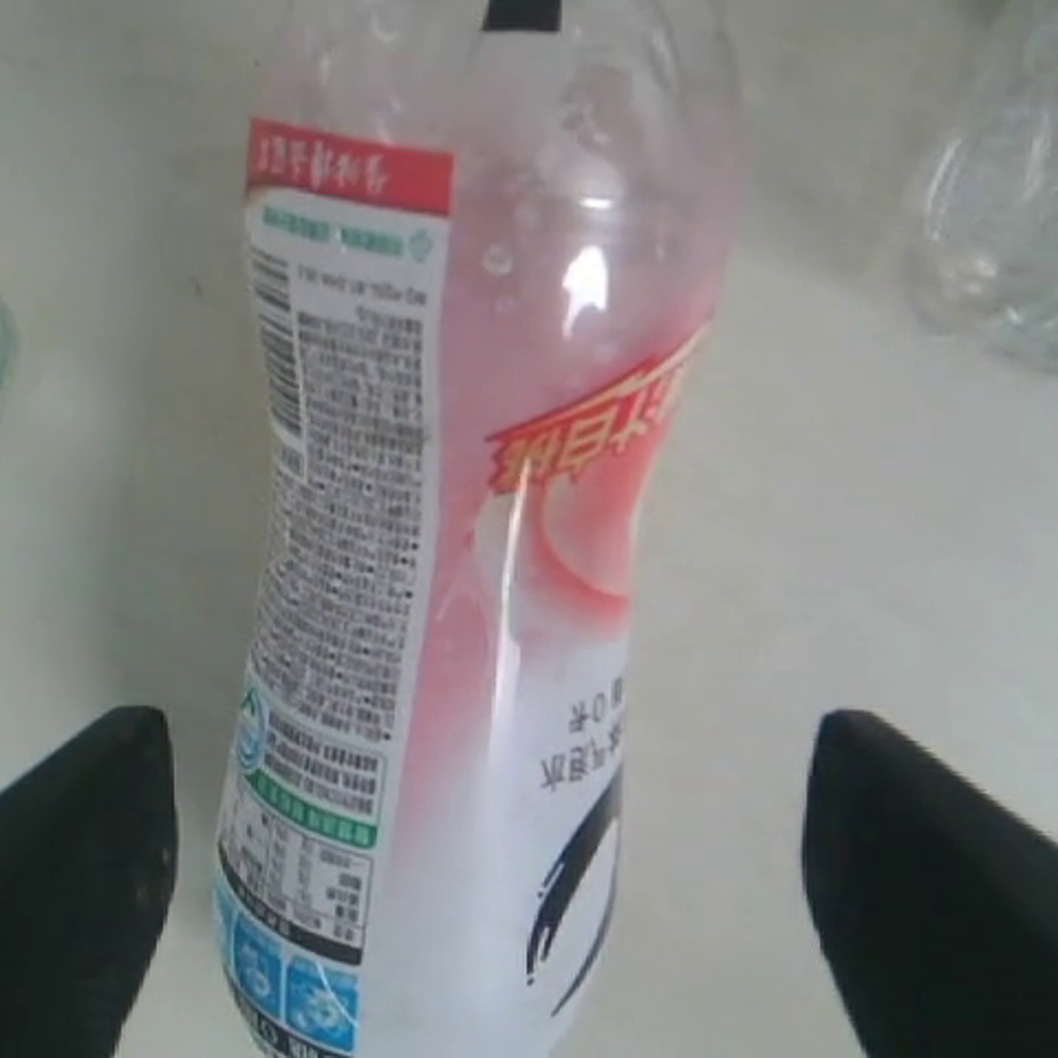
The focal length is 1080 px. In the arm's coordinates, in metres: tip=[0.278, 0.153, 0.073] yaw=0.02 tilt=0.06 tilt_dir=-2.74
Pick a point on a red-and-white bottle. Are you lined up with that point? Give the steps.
Red-and-white bottle: at (450, 554)
Going straight down, the gripper lands at: (508, 674)
Gap right in the picture: about -0.008 m
Gap up in the picture: about 0.017 m
Picture right, in the arm's axes = (cos(yaw), sin(yaw)) = (cos(0.02), sin(0.02)) = (1.000, 0.020)
Picture up, in the arm's axes = (-sin(yaw), cos(yaw)) = (-0.020, 1.000)
Move = gap right * picture right + gap up * picture up = -0.008 * (1.000, 0.020) + 0.017 * (-0.020, 1.000) = (-0.008, 0.017) m
New position = tip + move = (0.278, 0.153) + (-0.008, 0.017) = (0.270, 0.170) m
Distance to move = sqrt((-0.008)^2 + 0.017^2) = 0.019 m
Lined up (within 0.02 m)? 0.019 < 0.02, so yes
